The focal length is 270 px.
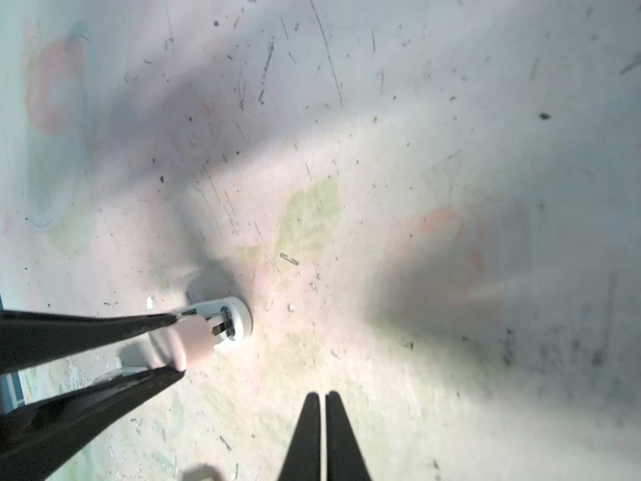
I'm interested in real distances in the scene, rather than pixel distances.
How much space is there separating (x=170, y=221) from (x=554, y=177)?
0.208 meters

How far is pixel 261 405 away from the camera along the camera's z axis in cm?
16.1

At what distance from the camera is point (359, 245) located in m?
0.119

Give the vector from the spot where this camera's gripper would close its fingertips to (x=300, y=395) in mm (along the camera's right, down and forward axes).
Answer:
(-9, 25, 52)

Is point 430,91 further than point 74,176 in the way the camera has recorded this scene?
No

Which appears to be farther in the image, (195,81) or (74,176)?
(74,176)

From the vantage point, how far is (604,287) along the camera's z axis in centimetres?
7.9

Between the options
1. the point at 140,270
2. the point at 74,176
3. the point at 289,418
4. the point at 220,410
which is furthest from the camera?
the point at 74,176

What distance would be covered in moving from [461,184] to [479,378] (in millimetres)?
67

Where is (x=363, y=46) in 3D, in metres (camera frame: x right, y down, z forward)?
(0.017, -0.071, 0.110)

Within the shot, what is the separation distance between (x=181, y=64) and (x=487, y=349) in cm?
21.1

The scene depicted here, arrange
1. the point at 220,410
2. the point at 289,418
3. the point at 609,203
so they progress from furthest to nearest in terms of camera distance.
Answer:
the point at 220,410
the point at 289,418
the point at 609,203

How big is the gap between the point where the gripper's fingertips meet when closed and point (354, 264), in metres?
0.055

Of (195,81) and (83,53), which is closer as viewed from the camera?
(195,81)

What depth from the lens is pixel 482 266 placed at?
9.5 cm

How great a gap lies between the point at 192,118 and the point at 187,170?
0.030 m

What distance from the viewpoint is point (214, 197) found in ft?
0.539

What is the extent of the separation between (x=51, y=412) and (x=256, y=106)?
15.6 cm

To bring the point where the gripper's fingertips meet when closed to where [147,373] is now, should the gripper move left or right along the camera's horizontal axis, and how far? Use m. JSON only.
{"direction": "left", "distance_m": 0.084}

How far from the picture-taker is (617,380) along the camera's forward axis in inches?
3.12

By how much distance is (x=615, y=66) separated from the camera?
0.247ft

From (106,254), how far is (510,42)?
31.3cm

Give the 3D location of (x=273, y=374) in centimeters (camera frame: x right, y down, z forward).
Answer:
(-2.7, 7.2, 15.3)

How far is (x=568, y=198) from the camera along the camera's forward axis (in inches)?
3.24

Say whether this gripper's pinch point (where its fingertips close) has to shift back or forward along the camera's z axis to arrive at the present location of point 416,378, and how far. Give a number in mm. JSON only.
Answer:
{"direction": "forward", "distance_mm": 18}

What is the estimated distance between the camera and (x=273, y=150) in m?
0.138

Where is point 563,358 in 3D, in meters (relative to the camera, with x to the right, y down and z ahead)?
(0.077, 0.035, 0.085)
